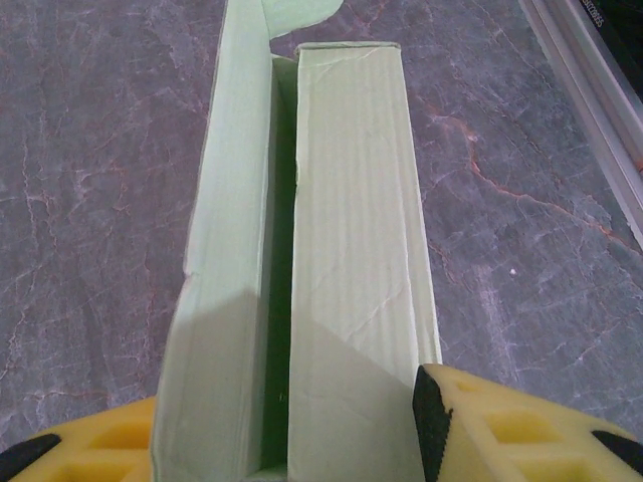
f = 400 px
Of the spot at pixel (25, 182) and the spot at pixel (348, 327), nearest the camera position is the spot at pixel (348, 327).
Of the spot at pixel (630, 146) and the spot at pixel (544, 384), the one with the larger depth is the spot at pixel (630, 146).
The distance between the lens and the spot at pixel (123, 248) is 0.229 meters.
